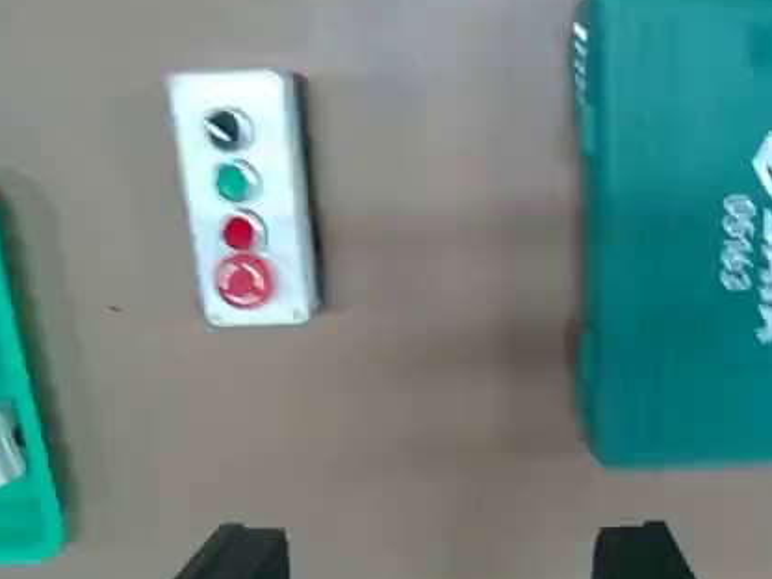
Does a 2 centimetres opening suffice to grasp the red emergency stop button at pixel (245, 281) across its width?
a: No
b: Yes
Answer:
a
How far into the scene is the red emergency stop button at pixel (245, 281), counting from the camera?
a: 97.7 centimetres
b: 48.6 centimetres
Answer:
b
